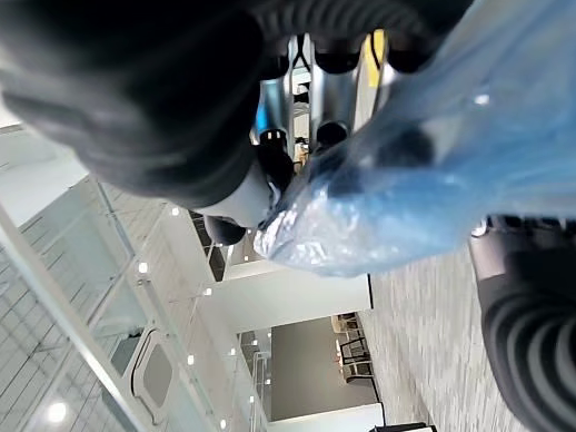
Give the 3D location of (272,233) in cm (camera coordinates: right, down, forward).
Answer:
(-0.5, 0.5, 11.0)

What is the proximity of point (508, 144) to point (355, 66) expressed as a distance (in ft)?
0.181

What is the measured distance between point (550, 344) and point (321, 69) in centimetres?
11.1

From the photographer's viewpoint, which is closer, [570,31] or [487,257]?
[570,31]

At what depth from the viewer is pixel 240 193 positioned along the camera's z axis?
92mm

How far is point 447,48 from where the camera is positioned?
7.3 cm

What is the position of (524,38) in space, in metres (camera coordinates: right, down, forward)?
(0.042, -0.032, 0.066)

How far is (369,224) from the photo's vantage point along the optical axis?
9.2 centimetres

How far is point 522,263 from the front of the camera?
156 millimetres

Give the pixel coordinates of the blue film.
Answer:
(453,145)

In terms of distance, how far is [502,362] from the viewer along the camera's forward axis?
130 millimetres

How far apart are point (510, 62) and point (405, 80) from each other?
0.020m

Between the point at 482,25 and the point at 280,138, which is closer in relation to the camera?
the point at 482,25

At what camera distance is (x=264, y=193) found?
10.3cm

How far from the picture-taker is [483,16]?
2.60 inches

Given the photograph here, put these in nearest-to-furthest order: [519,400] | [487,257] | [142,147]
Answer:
[142,147] < [519,400] < [487,257]

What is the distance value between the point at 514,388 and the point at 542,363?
1.6cm

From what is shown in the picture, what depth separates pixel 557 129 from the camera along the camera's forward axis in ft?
0.270
